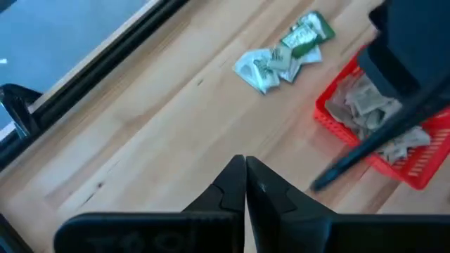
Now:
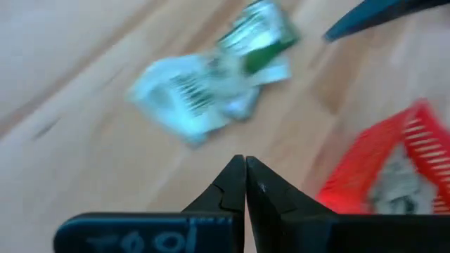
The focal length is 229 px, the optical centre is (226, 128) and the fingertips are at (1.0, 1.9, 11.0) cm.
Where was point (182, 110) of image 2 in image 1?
[257, 76]
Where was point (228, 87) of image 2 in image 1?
[283, 65]
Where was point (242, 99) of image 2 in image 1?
[290, 71]
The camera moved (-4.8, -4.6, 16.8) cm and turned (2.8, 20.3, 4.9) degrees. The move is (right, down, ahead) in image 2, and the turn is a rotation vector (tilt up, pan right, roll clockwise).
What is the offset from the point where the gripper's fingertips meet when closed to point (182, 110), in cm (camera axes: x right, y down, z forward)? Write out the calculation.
Match in image 1: (257, 76)
Lens distortion: small
With the camera's turn undone = (257, 76) rotated by (-2.8, -20.3, -4.9) degrees = (171, 88)
Shift in y = 88 - 110 = -22 px
Pixels from centre = 88 - 128 = -40 px
Depth = (focal length * move down - pixels from centre * move ahead) / shift = (229 * (-4.6) - (-40) * 16.8) / (-22) = (-1053.4 - (-672)) / (-22) = -381.4 / (-22) = 17.3 cm
Right of the camera = (x - centre x) * depth / focal length = (182 - 226) * 17.3 / 229 = -3.3 cm
Down from the camera = (y - centre y) * depth / focal length = (110 - 128) * 17.3 / 229 = -1.4 cm
From the fingertips = (right, down, depth) - fingertips = (-3.3, -1.4, 17.3) - (1.0, 1.9, 11.0) = (-4.3, -3.3, 6.3) cm
Is that point where the fingertips would close? no
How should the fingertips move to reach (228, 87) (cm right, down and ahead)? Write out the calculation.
Match in image 1: (283, 65)
Lens distortion: small
With the camera's turn undone = (283, 65) rotated by (-2.8, -20.3, -4.9) degrees = (196, 77)
Shift in x = 196 - 228 = -32 px
Pixels from centre = 196 - 226 = -30 px
Depth = (focal length * move right - pixels from centre * move ahead) / shift = (229 * (-4.8) - (-30) * 16.8) / (-32) = (-1099.2 - (-504)) / (-32) = -595.2 / (-32) = 18.6 cm
Right of the camera = (x - centre x) * depth / focal length = (228 - 226) * 18.6 / 229 = 0.2 cm
Down from the camera = (y - centre y) * depth / focal length = (87 - 128) * 18.6 / 229 = -3.3 cm
From the fingertips = (right, down, depth) - fingertips = (0.2, -3.3, 18.6) - (1.0, 1.9, 11.0) = (-0.8, -5.2, 7.6) cm
Is that point where the fingertips would close? no
